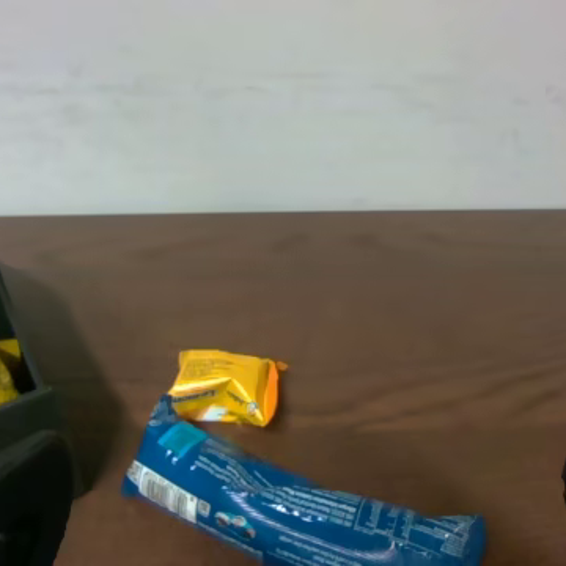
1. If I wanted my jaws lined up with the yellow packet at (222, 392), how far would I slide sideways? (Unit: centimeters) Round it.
About 6cm left, I think.
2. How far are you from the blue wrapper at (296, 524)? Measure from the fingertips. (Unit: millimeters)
About 149mm straight-line.
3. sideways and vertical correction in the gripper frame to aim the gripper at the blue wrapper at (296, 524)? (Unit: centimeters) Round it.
Shift 1cm left and 12cm down.
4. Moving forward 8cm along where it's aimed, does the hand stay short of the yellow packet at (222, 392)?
Yep.
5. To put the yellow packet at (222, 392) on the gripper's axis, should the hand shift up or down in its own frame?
Go down.
